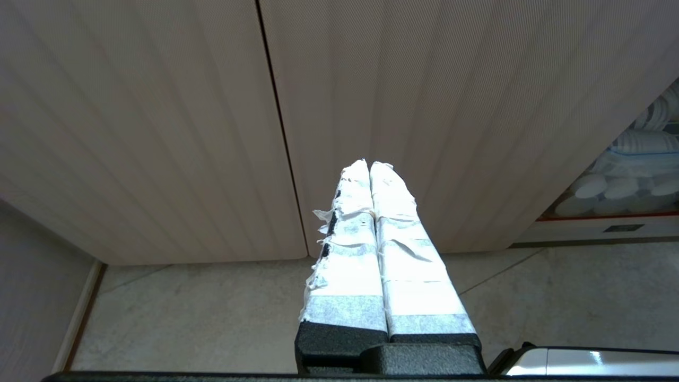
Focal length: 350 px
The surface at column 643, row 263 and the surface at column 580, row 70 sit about 701 millimeters from each other.
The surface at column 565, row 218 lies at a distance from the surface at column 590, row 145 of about 342 millimeters.
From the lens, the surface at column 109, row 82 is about 333 millimeters away.
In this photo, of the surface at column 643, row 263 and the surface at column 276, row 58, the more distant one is the surface at column 643, row 263.
